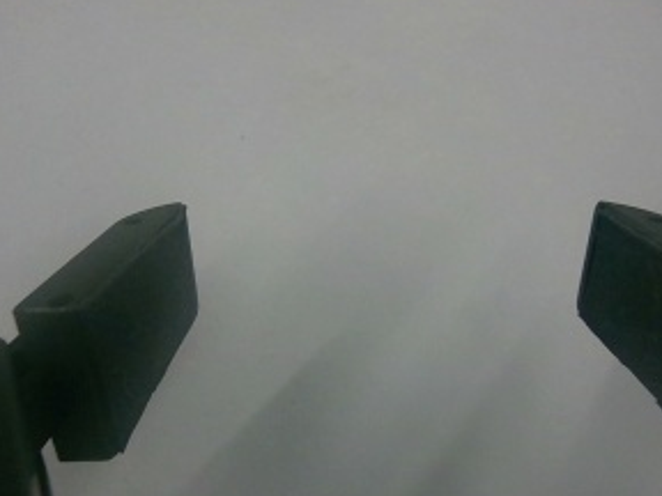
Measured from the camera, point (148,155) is 17.6 centimeters away.
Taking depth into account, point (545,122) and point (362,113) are 7.2 centimeters apart.
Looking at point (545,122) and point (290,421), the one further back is point (545,122).
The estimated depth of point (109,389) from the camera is 7.3 centimeters.
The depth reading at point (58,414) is 7.2 centimeters.
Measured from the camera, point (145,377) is 8.5 centimeters away.
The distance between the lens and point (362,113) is 19.2 centimeters.
